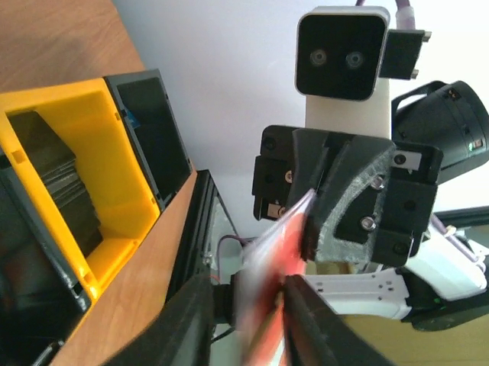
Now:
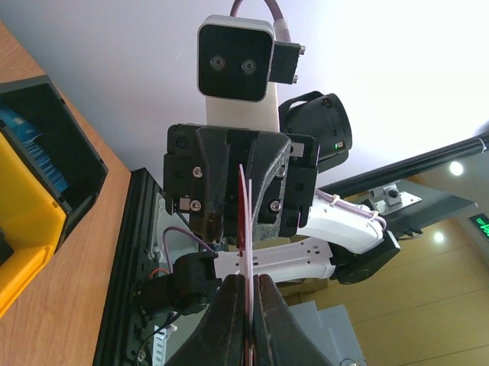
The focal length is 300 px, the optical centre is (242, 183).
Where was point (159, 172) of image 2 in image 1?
[221, 177]
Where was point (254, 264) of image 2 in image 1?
[319, 290]
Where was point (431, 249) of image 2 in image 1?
hidden
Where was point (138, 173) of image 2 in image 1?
[201, 174]
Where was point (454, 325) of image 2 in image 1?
out of view
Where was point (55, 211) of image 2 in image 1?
[152, 207]
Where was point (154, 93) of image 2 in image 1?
[237, 99]
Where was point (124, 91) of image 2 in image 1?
[208, 93]
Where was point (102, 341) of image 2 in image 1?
hidden
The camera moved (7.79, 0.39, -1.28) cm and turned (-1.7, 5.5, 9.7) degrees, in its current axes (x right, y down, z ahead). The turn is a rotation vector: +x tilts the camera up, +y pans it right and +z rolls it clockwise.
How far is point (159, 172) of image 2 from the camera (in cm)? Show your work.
Same point in image 1: (221, 177)
Lens distortion: small
Without the rotation = (221, 177) rotated by (1.7, -5.5, -9.7) degrees = (190, 174)
Shift in x = 190 - 159 = 31 px
Pixels from centre = 190 - 242 = -52 px
Depth = (focal length * move right - pixels from centre * move ahead) / shift = (300 * 7.79 - (-52) * (-1.28)) / 31 = (2337 - 66.56) / 31 = 2270.44 / 31 = 73.2 cm
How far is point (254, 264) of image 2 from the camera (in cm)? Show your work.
Same point in image 1: (319, 290)
Lens distortion: small
Without the rotation = (319, 290) rotated by (1.7, -5.5, -9.7) degrees = (304, 266)
Shift in x = 304 - 254 = 50 px
Pixels from centre = 304 - 242 = 62 px
Depth = (focal length * move right - pixels from centre * move ahead) / shift = (300 * 7.79 - 62 * (-1.28)) / 50 = (2337 - (-79.36)) / 50 = 2416.36 / 50 = 48.3 cm
